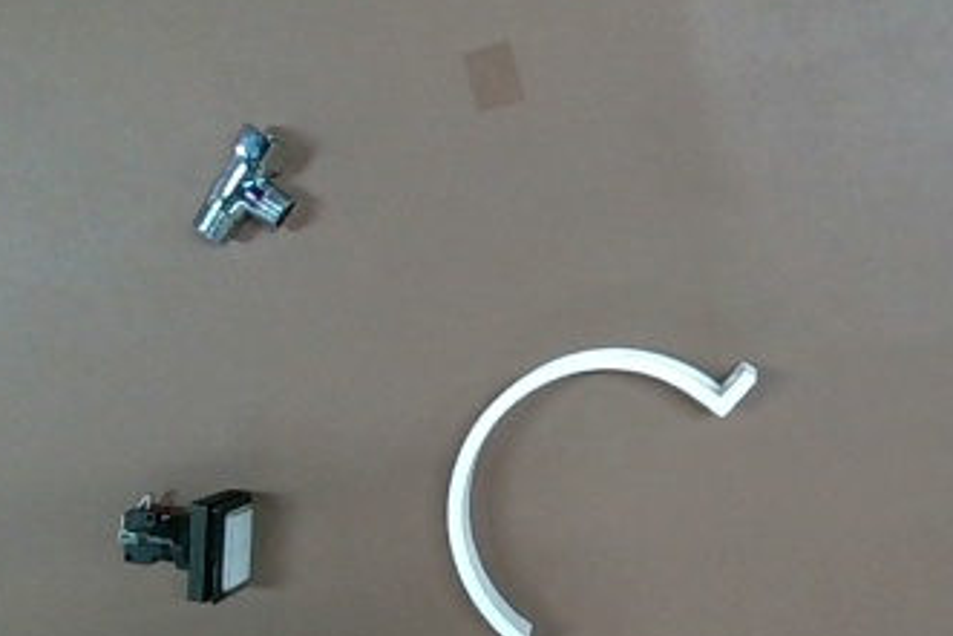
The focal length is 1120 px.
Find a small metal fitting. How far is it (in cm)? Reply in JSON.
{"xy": [246, 188], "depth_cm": 54.0}
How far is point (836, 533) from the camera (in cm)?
56.6
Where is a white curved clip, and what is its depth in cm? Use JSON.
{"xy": [712, 395], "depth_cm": 54.1}
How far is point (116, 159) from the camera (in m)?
0.552
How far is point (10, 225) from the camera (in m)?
0.556
